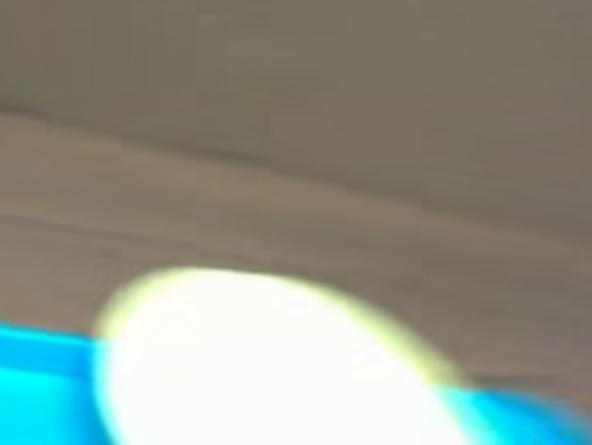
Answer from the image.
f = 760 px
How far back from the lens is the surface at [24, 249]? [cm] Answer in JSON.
{"result_cm": 43}
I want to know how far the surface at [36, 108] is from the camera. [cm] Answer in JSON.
{"result_cm": 59}
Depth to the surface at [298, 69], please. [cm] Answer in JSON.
{"result_cm": 66}
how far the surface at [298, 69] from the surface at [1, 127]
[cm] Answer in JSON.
{"result_cm": 26}
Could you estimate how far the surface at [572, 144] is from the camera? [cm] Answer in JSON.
{"result_cm": 84}
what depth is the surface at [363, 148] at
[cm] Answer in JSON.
{"result_cm": 74}
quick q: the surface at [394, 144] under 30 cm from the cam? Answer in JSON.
{"result": false}
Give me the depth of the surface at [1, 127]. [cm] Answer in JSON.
{"result_cm": 55}
